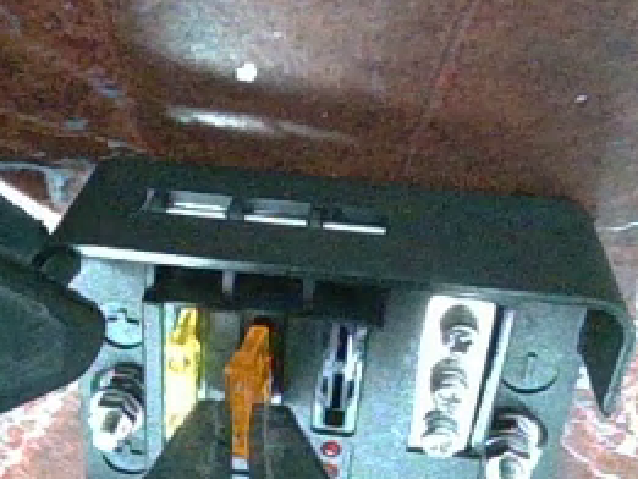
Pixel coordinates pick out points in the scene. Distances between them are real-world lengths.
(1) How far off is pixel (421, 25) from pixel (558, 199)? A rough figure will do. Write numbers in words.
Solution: Four centimetres
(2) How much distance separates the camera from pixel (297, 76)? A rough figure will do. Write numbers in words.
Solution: Sixteen centimetres
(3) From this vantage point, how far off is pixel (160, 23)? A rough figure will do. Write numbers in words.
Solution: Fifteen centimetres
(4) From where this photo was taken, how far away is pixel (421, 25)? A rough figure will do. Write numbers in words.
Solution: Fifteen centimetres
